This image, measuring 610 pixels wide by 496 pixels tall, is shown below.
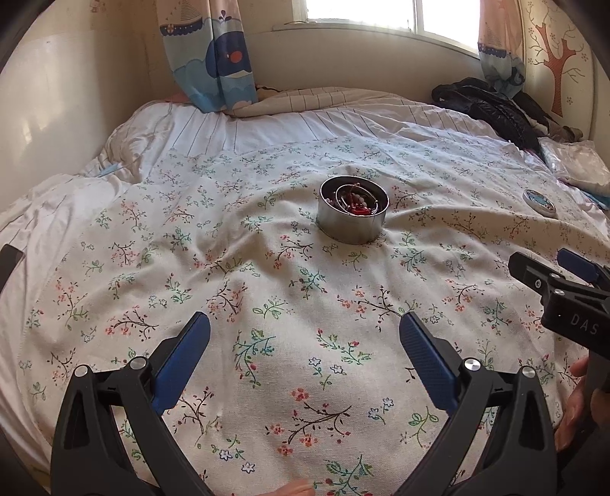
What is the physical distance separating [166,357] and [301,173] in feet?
1.297

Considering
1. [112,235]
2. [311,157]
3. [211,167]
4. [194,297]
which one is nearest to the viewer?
[194,297]

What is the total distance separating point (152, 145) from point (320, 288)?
625 millimetres

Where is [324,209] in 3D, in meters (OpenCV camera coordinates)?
(0.029, -0.051, 0.307)

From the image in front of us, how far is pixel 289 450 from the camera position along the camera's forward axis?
116 millimetres

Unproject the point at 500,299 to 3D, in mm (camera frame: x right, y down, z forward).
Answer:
(220, 56, 188)

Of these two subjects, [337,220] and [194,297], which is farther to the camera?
[337,220]

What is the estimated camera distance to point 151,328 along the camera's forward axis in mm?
201

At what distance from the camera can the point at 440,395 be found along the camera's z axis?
61mm

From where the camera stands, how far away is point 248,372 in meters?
0.159

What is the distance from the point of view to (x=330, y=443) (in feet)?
0.386

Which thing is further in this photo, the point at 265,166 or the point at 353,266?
the point at 265,166

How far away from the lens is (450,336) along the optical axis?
17.2cm

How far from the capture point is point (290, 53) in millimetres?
812

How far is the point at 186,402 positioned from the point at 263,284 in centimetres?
14.8

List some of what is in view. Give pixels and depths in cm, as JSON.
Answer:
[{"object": "round metal tin", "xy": [352, 224], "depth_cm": 29.2}]

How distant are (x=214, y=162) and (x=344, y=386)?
54.2cm

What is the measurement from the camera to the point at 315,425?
0.129 metres
